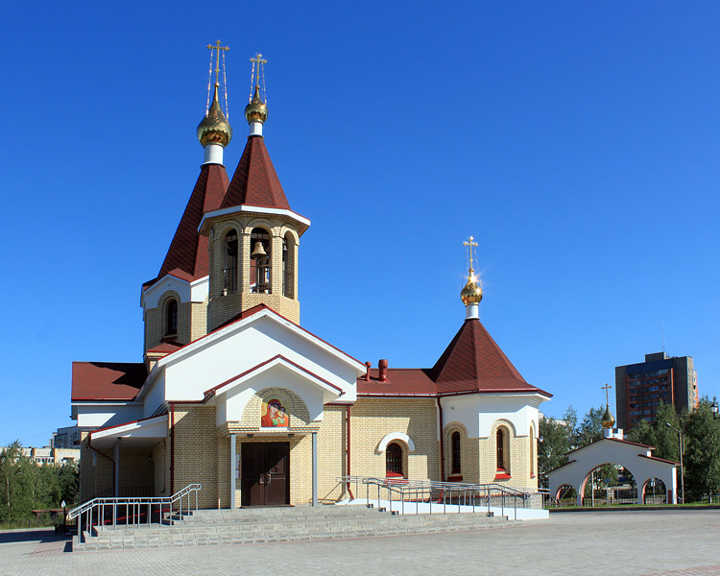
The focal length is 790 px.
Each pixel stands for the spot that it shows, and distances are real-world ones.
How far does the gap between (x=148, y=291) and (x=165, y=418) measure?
7.48 meters

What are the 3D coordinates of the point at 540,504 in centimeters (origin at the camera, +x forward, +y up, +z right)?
(2078, -573, 476)

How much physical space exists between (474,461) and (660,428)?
27753 millimetres

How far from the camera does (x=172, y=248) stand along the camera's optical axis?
2484 centimetres

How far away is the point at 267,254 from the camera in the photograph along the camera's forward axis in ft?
65.6

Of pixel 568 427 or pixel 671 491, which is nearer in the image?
pixel 671 491

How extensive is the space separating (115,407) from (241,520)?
24.5 feet

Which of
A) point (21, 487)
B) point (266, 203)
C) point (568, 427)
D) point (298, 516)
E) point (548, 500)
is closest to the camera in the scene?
point (298, 516)

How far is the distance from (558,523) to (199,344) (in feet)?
29.3

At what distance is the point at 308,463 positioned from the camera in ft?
58.9

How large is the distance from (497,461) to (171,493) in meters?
8.70

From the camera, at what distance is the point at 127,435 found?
17.3 metres

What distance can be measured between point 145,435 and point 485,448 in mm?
8661

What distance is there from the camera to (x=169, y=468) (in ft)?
56.5

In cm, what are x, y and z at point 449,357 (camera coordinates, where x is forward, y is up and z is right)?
(2248, -199, 257)

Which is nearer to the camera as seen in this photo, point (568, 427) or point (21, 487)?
point (21, 487)

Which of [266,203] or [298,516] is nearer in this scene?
[298,516]

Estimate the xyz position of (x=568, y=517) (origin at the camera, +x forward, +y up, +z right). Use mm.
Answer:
(20312, -5949, 5402)

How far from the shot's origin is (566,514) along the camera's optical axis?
77.7ft

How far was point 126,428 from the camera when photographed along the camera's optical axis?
17.3m

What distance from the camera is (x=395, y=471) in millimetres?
20891

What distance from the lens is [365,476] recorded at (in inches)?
789

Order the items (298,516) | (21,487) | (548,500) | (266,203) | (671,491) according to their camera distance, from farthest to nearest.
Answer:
(21,487) → (548,500) → (671,491) → (266,203) → (298,516)
